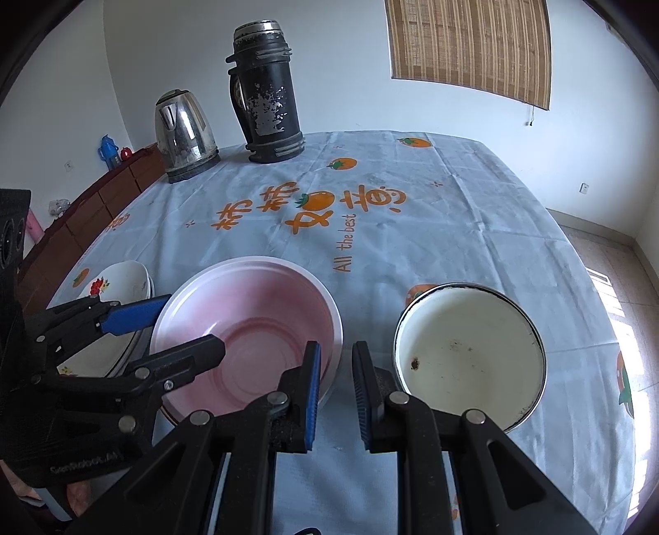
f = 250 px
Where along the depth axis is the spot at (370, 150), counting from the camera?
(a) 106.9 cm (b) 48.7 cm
(b) 48.7 cm

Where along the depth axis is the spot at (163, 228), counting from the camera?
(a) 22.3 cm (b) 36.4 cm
(b) 36.4 cm

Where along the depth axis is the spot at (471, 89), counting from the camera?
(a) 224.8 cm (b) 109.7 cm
(b) 109.7 cm

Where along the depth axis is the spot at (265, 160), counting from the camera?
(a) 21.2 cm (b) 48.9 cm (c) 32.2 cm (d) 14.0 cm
(b) 48.9 cm

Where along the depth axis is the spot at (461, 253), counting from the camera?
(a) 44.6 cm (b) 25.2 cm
(b) 25.2 cm

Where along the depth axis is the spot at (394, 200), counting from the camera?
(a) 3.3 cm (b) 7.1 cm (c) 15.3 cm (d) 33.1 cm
(d) 33.1 cm

